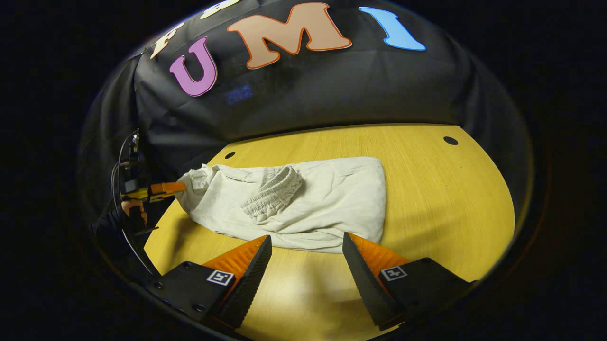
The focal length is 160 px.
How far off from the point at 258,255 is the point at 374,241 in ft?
0.520

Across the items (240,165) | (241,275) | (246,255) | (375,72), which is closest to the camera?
(241,275)

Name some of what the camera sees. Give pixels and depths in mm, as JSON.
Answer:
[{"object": "trousers", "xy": [303, 203], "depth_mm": 289}, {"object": "gathered elastic waist", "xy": [275, 192], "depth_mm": 283}]

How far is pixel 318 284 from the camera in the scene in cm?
17.2

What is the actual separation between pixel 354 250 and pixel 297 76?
54.2 cm

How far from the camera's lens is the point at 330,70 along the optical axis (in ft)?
1.225

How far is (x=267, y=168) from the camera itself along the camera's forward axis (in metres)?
0.380

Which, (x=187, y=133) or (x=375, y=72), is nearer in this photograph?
(x=375, y=72)

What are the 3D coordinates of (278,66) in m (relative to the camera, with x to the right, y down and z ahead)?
(-0.089, -0.413, 0.385)

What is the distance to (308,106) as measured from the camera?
1.620 ft

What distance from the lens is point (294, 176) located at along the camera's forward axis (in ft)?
0.970

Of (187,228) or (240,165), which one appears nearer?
(187,228)

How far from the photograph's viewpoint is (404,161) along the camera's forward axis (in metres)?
0.321

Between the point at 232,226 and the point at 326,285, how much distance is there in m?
0.254

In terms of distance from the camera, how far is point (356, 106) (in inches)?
17.89

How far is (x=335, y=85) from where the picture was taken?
16.22 inches

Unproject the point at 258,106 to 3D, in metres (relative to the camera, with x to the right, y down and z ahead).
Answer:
(-0.178, -0.299, 0.516)

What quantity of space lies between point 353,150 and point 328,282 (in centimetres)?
37.8
